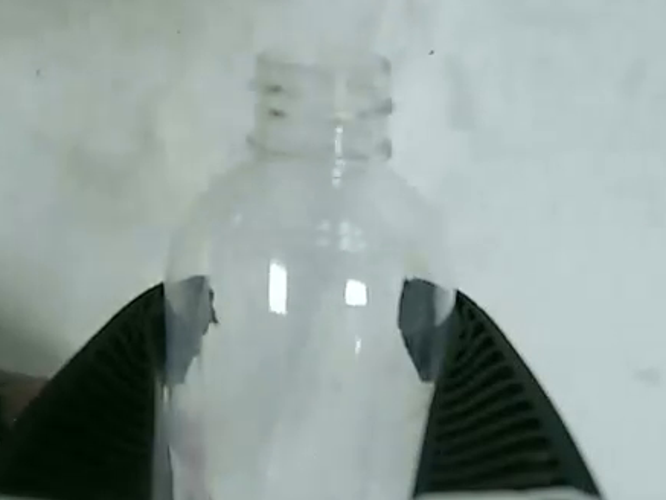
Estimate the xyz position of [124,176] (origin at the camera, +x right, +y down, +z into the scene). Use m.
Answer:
(-0.063, -0.022, 0.205)

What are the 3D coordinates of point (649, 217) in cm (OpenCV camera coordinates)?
(9.8, -1.0, 21.5)

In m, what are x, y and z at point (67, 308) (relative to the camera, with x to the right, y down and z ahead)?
(-0.086, 0.019, 0.223)

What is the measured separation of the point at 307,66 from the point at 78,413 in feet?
0.412

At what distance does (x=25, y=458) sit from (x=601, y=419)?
210mm

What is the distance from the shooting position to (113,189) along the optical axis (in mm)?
207

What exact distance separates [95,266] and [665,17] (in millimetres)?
183

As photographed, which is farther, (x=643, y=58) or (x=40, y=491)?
(x=643, y=58)

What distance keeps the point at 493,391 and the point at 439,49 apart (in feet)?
0.381

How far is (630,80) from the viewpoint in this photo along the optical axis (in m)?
0.197

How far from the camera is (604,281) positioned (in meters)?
0.224

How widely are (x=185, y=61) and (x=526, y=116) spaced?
100 mm

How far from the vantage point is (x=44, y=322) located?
8.83 inches

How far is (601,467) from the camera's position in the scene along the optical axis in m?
0.255

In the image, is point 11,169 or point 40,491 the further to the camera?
point 11,169

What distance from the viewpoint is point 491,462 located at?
0.094 metres

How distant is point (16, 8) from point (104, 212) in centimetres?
6.2

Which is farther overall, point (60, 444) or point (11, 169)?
point (11, 169)

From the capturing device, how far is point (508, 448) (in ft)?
0.314

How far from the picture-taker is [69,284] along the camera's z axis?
219 millimetres

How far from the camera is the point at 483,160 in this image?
20.6 centimetres
